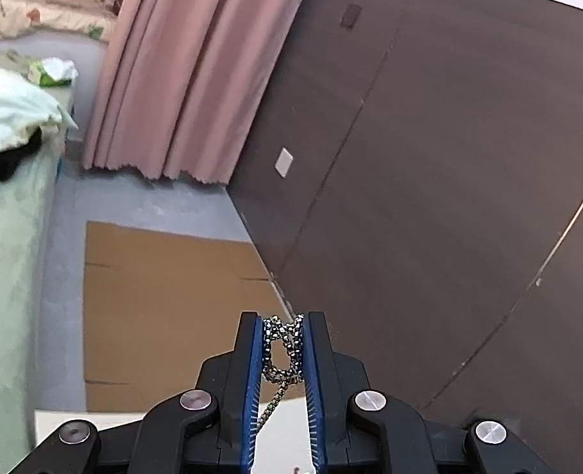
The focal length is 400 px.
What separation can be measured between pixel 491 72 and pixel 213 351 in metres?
1.028

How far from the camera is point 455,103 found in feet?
2.853

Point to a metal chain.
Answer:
[281, 350]

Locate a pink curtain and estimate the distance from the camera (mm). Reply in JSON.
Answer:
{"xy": [211, 0], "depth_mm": 1289}

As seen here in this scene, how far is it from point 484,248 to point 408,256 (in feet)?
0.715

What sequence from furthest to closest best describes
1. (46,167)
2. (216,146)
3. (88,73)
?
1. (216,146)
2. (88,73)
3. (46,167)

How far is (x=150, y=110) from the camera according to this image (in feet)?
4.833

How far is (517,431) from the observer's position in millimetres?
634

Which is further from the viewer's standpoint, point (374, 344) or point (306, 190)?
point (306, 190)

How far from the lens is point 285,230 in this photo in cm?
144.5

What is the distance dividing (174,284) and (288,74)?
3.196ft

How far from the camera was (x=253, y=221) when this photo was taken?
166.3 centimetres

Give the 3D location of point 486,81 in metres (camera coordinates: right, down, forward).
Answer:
(0.460, -0.359, 0.794)

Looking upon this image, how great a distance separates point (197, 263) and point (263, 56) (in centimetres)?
90.0

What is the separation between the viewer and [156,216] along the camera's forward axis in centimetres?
151.4

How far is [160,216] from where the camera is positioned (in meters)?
1.524

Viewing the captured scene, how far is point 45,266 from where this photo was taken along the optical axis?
1.030 m

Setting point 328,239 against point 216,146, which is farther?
point 216,146

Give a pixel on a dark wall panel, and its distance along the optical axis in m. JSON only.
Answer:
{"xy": [533, 193], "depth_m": 0.688}

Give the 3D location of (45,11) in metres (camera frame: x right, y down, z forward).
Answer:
(-0.967, -0.881, 1.142)
